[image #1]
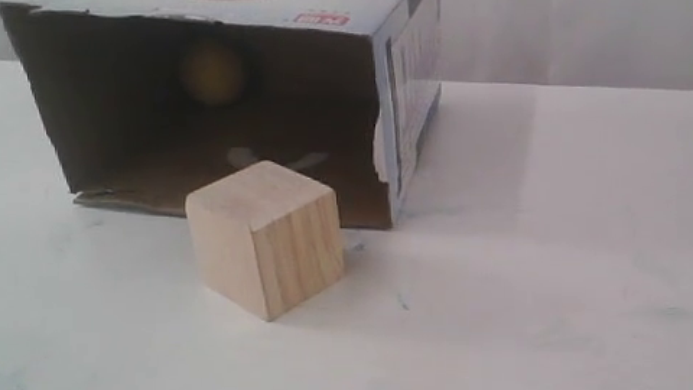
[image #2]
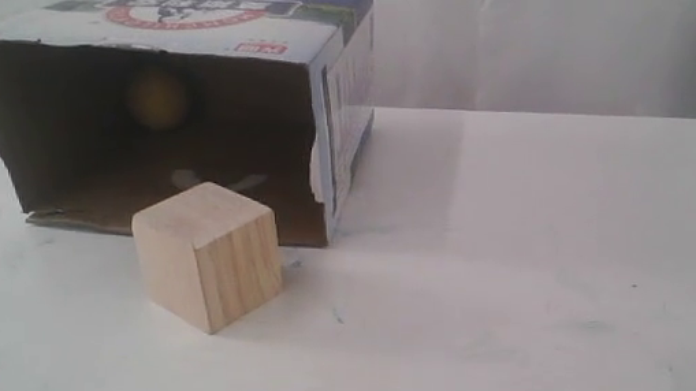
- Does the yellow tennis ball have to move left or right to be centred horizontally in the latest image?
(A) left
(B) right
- B
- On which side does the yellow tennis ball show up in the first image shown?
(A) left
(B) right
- A
